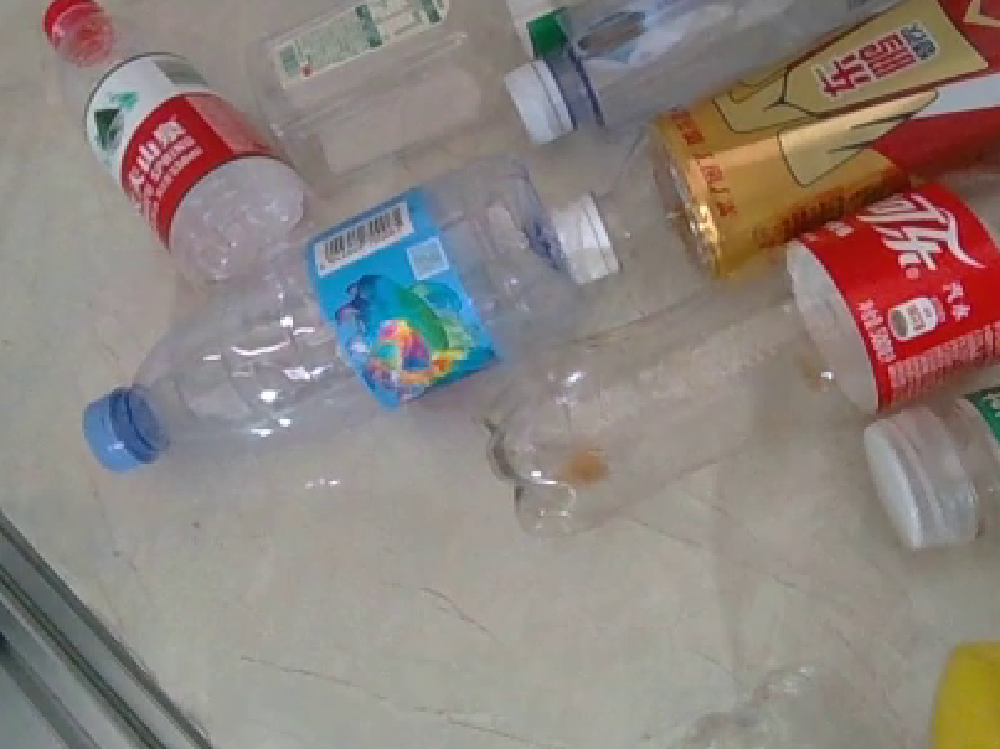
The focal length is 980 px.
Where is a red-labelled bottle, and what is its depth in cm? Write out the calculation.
Position in the image: (899, 301)
Edge pixels: (829, 225), (903, 403)
Apparent size = sqrt((903 - 829)^2 + (403 - 225)^2) = 193 px
Real size: about 5.9 cm
Depth = focal length * real size / apparent size = 980 * 5.9 / 193 = 30.0 cm
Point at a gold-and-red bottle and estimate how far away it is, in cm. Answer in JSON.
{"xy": [887, 83], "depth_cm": 31.0}
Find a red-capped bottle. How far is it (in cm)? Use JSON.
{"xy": [179, 162], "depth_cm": 39.7}
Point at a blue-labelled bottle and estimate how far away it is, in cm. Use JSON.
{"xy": [390, 311], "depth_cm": 33.1}
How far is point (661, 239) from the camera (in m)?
0.354
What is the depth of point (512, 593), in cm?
34.3
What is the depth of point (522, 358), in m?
0.345
